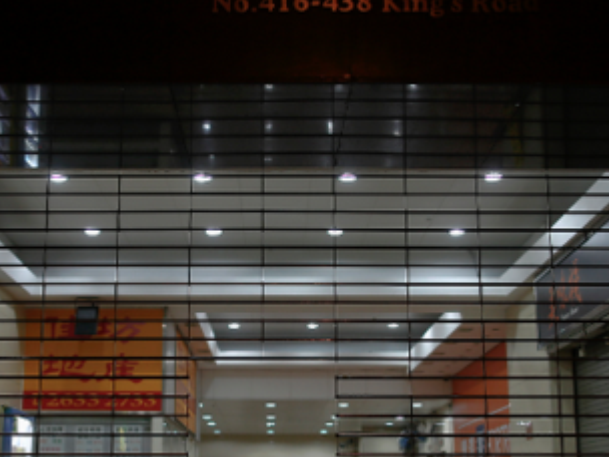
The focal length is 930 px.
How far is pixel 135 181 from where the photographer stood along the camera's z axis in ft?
19.6

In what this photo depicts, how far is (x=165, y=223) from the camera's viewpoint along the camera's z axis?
7781 mm

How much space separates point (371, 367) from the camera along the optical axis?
14.1 metres

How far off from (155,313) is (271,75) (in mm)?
6929

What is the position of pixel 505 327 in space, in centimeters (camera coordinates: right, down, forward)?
(209, 104, 979)

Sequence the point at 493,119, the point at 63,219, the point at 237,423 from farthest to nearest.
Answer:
the point at 237,423 → the point at 63,219 → the point at 493,119

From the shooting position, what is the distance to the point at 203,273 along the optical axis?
9816 mm

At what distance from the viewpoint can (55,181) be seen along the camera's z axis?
231 inches

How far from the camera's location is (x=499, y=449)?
10.3 metres

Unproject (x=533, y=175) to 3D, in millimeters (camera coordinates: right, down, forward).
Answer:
(1161, -264, 4849)

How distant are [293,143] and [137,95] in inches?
27.5

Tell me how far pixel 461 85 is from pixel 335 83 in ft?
1.54

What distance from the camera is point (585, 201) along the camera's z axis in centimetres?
648

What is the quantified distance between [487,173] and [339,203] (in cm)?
266

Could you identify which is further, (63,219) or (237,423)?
(237,423)

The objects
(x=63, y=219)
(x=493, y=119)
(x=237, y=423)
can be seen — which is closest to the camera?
(x=493, y=119)

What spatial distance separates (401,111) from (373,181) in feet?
7.17

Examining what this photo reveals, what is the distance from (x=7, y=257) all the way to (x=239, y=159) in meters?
4.90

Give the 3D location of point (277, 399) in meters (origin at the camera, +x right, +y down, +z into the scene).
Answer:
(-0.43, 2.73, 14.66)

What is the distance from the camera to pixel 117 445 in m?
9.98

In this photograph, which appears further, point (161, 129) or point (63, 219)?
point (63, 219)

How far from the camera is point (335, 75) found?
11.2ft
